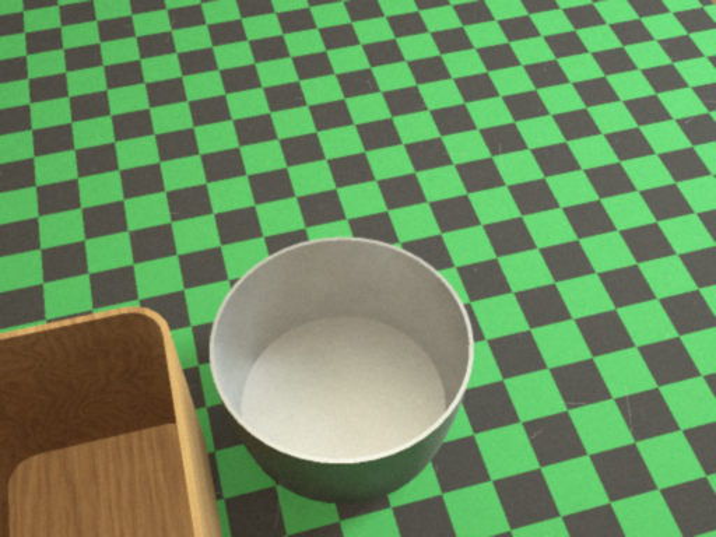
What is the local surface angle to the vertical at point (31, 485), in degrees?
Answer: 90
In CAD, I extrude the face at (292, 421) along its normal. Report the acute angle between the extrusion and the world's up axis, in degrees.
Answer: 0
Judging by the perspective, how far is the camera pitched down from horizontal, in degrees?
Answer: 54
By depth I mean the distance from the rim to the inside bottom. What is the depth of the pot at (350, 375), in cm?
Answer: 6
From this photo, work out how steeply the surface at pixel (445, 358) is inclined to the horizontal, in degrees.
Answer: 82
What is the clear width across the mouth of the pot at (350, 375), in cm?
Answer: 13
